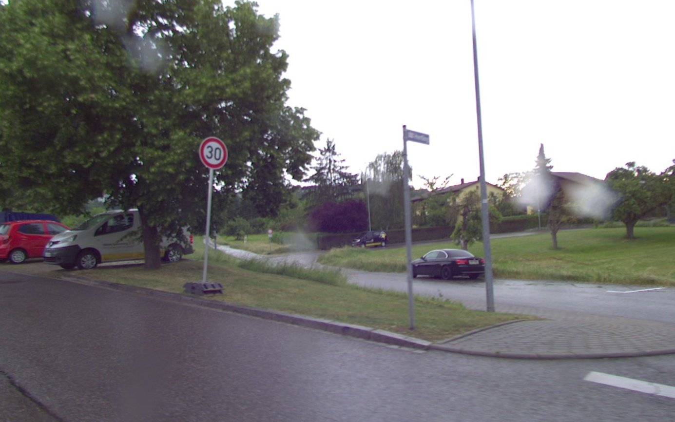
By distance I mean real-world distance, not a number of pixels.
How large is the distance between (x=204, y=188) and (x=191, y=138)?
56.5 inches

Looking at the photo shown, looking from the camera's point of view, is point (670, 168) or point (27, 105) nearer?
point (27, 105)

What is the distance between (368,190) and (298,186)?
167 ft

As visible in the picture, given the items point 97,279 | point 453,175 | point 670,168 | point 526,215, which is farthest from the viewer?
point 526,215

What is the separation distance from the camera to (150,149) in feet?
35.0

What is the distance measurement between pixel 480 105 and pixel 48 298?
9688mm

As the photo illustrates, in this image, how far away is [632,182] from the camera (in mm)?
42485

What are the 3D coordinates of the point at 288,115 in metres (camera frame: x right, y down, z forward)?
(-1.34, -2.57, 13.42)

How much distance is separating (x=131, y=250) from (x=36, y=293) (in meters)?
4.77

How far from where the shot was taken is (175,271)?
13.8 m

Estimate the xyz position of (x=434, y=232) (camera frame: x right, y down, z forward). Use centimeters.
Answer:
(1263, 267, 6260)

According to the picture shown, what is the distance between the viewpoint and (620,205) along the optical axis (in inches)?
1666

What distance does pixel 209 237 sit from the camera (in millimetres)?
14507

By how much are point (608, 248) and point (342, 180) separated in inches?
1320

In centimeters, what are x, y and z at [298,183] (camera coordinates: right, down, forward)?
(-116, -78, 1441)

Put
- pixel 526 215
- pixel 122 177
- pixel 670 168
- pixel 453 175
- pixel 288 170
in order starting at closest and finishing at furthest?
1. pixel 122 177
2. pixel 288 170
3. pixel 670 168
4. pixel 453 175
5. pixel 526 215

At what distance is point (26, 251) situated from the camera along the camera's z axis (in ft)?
58.3

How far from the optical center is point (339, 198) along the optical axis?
6776 centimetres

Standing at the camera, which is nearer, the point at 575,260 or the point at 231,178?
the point at 231,178

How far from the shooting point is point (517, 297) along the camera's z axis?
13.6 metres

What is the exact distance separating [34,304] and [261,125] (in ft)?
20.0

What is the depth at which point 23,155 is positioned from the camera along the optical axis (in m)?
11.6

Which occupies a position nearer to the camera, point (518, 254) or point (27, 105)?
point (27, 105)
